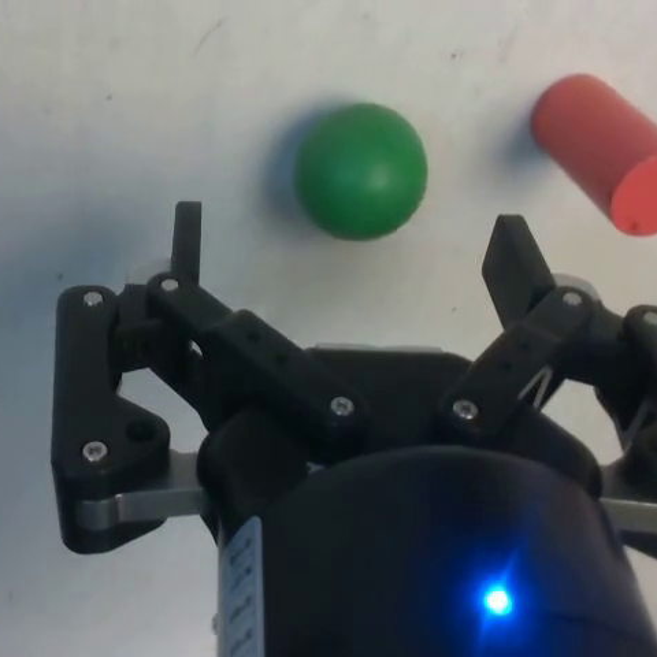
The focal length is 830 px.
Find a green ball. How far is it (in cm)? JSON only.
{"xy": [360, 171], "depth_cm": 25.8}
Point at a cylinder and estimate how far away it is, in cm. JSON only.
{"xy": [608, 151], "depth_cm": 25.5}
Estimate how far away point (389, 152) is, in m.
0.257
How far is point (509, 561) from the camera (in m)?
0.106
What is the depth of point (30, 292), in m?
0.312
